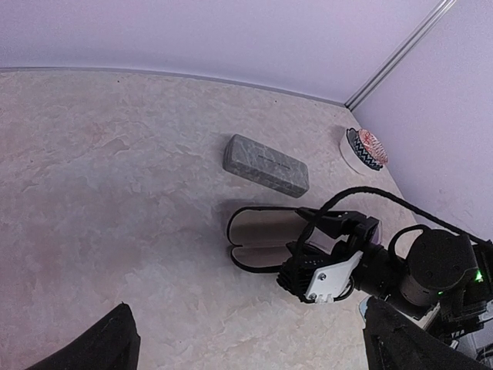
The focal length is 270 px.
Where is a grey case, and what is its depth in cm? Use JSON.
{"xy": [256, 162], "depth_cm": 46.0}
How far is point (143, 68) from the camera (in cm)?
52.7
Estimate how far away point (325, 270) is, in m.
0.243
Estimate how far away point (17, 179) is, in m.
0.275
